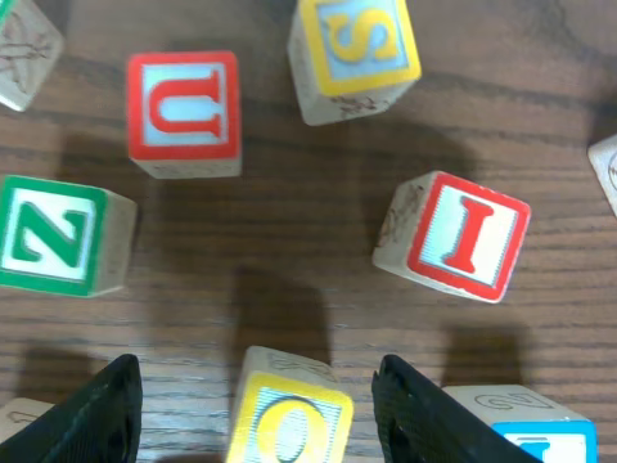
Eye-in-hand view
Which way should I push the block at (181, 85) to get it farther from the cube at (293, 403): left or right, from the camera's view?
=> Left.
If you packed items into a bag while scanning the picture left to right, would the block at (181, 85) go in after the cube at (293, 403)?
=> No.
